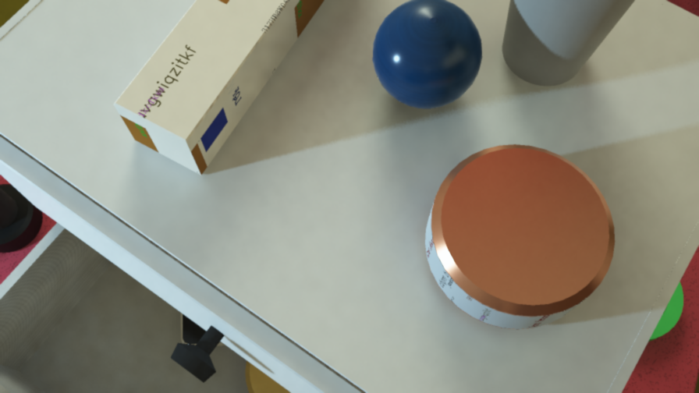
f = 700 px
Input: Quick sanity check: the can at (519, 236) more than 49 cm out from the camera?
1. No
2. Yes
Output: 1. No
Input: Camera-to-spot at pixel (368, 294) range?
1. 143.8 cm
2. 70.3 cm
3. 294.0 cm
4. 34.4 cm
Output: 4. 34.4 cm
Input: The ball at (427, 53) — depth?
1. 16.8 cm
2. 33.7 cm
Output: 2. 33.7 cm
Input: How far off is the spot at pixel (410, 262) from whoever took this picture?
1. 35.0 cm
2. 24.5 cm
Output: 1. 35.0 cm
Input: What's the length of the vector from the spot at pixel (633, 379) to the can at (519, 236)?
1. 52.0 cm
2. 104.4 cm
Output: 1. 52.0 cm
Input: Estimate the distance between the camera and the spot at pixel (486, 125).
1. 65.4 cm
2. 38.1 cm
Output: 2. 38.1 cm
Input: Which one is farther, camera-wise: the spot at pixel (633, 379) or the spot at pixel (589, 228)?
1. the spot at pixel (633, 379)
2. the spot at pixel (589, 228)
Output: 1. the spot at pixel (633, 379)
